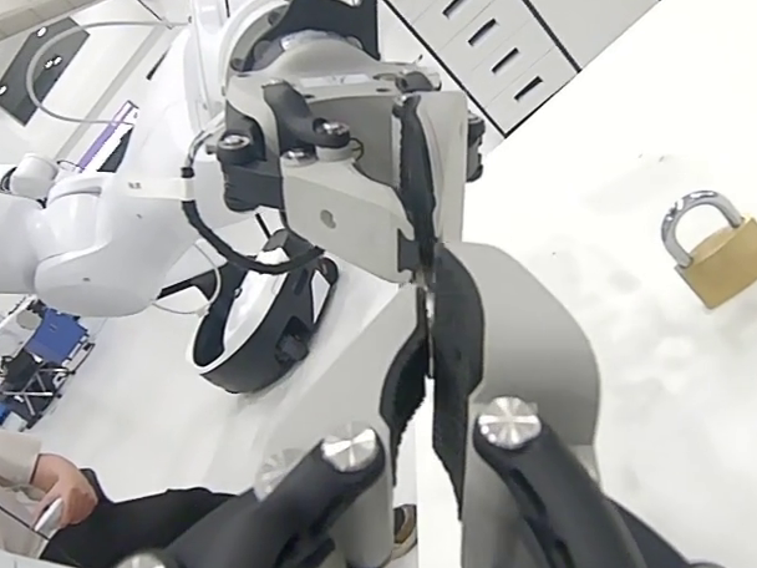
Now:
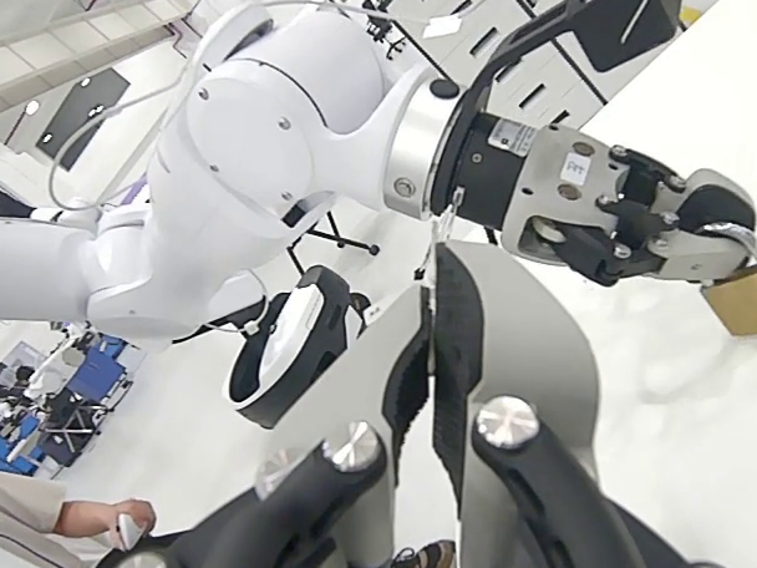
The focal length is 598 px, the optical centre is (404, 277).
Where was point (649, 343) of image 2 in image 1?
[617, 319]
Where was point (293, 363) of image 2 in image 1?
[258, 327]
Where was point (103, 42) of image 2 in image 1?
out of view
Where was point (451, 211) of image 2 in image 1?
moved
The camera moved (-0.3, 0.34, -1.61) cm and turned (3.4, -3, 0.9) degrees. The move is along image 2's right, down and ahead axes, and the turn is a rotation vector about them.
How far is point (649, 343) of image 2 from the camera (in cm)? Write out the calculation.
Same point in image 1: (617, 319)
Lens distortion: small
Corrected for the turn = (617, 319) rotated by (-3.4, 3, -0.9) degrees = (655, 352)
Parallax in y = 352 - 343 = 9 px, too small to triangulate
Estimated depth ≈ 36.5 cm
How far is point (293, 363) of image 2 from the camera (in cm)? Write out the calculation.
Same point in image 1: (258, 327)
Lens distortion: small
Corrected for the turn = (258, 327) rotated by (-3.4, 3, -0.9) degrees = (291, 364)
Parallax in x = 291 - 293 = -2 px, too small to triangulate
Estimated depth ≈ 210.2 cm
